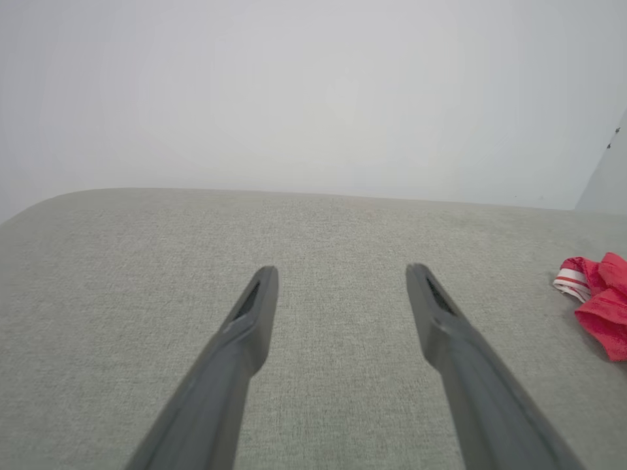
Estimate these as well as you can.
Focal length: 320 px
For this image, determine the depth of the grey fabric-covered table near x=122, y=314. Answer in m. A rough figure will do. 0.26 meters.
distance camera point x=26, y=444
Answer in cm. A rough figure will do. 19 centimeters.
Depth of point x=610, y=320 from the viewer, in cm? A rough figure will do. 23 centimeters.
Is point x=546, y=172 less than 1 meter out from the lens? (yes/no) Yes.
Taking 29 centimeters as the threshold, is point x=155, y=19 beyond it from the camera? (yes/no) Yes.
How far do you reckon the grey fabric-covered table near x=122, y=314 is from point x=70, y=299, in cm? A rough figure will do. 5 centimeters.
